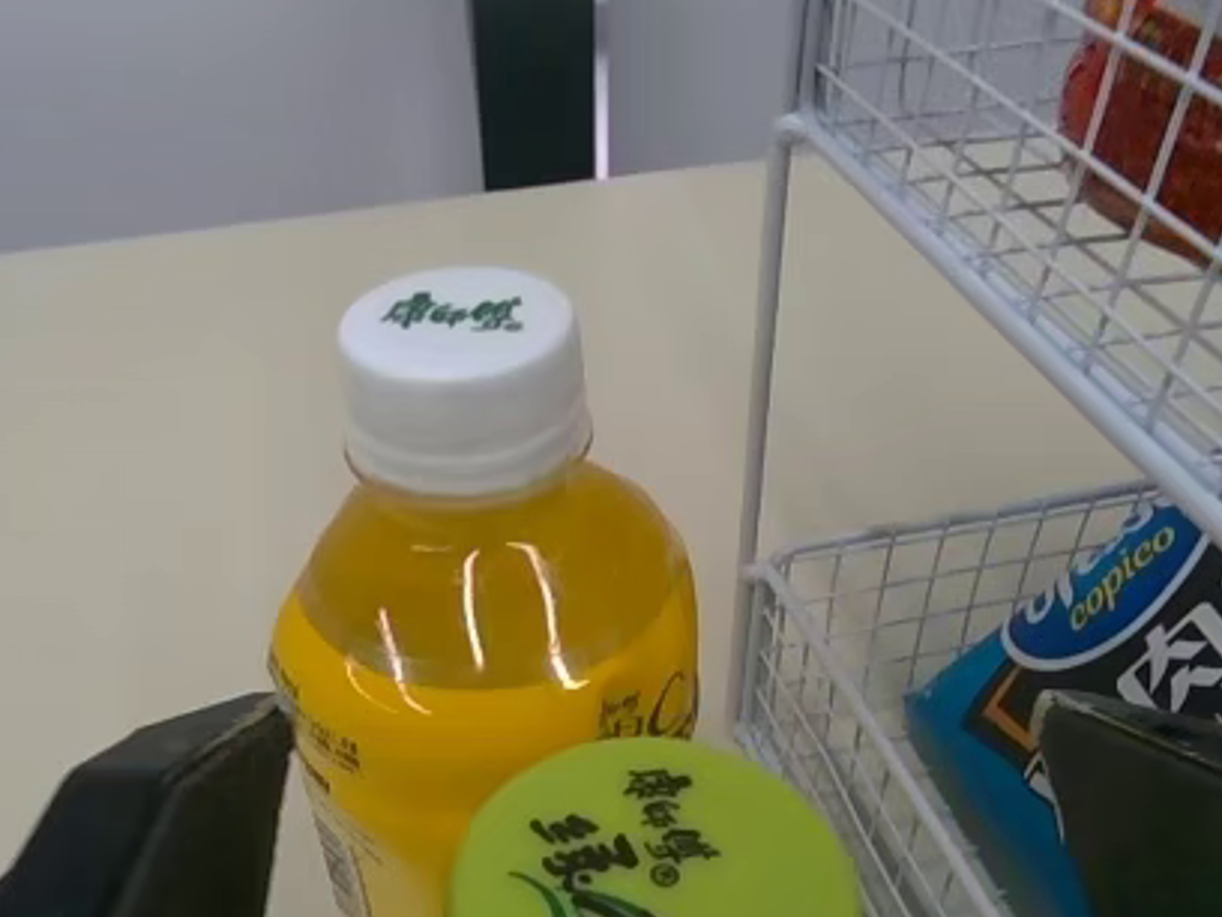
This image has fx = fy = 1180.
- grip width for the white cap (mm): 28
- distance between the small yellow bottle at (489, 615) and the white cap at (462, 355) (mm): 32
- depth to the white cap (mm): 133
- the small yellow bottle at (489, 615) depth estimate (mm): 146
